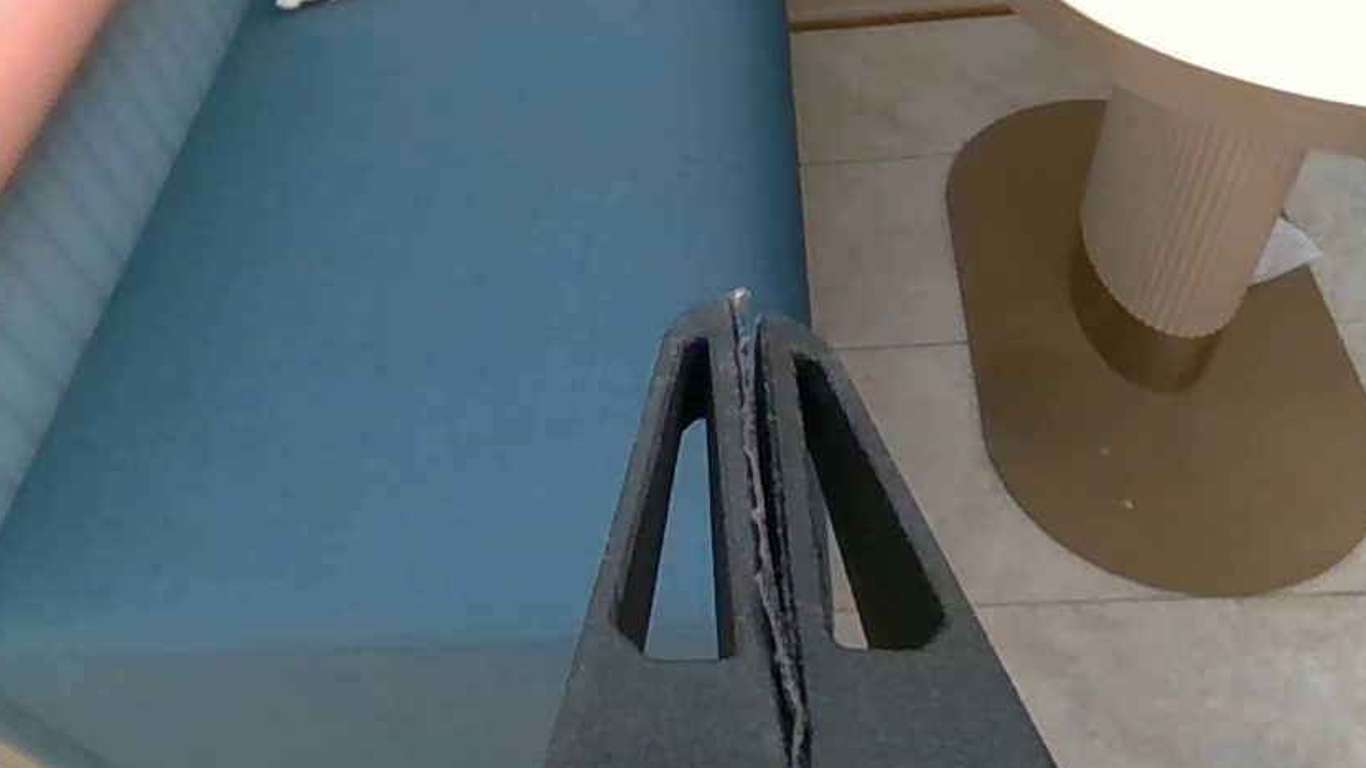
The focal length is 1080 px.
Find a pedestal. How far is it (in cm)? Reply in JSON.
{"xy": [1183, 434], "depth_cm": 117.7}
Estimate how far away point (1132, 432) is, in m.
1.186
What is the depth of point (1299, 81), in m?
0.314
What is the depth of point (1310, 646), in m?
1.022
